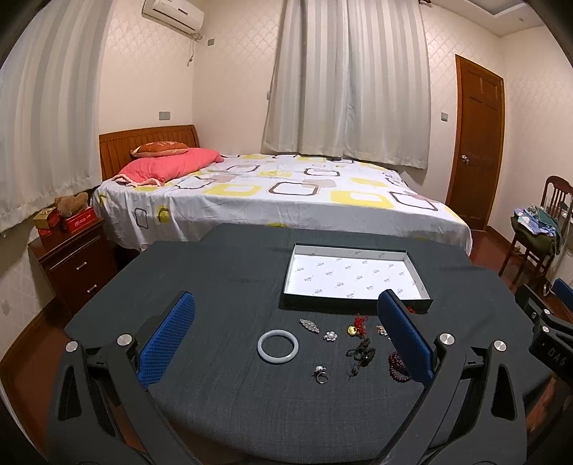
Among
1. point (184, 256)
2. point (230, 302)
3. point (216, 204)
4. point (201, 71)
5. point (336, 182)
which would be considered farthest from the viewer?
point (201, 71)

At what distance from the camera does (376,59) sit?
1.493 m

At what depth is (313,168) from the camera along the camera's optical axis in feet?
4.924

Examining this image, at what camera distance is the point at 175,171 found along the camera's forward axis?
124.8 centimetres

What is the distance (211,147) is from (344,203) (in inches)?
77.16

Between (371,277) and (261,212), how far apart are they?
493mm

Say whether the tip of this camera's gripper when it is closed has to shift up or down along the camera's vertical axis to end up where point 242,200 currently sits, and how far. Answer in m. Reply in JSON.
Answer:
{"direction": "up", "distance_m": 0.158}

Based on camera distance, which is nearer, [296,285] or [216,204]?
[296,285]

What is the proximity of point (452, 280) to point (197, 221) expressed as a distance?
3.130 ft

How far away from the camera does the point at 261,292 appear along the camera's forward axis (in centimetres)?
46.5

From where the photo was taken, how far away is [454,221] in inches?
27.94

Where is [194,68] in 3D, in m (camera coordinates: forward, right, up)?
(1.841, -1.047, 1.846)

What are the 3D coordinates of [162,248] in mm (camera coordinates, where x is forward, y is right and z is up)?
(611, -387, -55)

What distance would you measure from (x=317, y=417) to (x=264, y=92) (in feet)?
7.794

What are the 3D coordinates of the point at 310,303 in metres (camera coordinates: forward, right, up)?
(0.416, 0.046, -0.142)

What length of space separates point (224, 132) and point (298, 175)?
1333mm

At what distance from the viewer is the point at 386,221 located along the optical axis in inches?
30.07

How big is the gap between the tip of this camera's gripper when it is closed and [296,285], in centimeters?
37.0

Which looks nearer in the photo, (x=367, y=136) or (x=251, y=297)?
(x=251, y=297)

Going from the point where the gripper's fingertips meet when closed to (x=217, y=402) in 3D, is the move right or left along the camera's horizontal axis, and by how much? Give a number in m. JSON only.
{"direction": "left", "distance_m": 0.099}

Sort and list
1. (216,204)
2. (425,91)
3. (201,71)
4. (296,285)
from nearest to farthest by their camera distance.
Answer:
(296,285), (216,204), (425,91), (201,71)

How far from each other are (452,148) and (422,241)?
6.193 feet

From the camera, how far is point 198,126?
2140 mm

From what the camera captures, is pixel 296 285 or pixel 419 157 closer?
pixel 296 285

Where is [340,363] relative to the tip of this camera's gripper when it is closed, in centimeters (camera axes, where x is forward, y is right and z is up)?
(17.4, 8.8, -18.1)

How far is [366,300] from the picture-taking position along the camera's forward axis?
1.298 feet

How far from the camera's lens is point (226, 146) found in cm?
220.0
